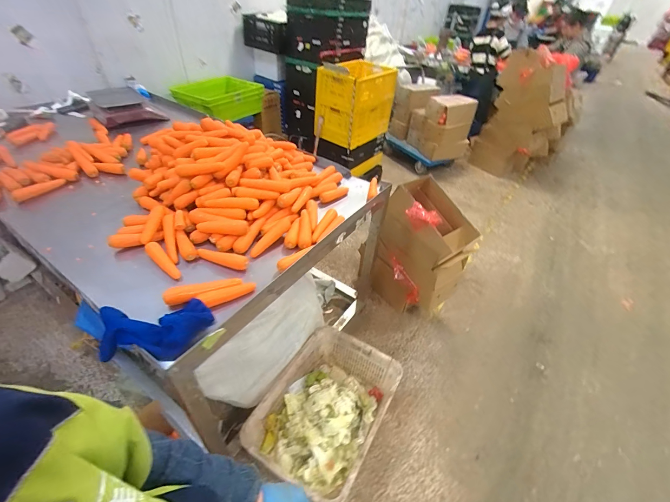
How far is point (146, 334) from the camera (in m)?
0.747
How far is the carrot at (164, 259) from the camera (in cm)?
98.2
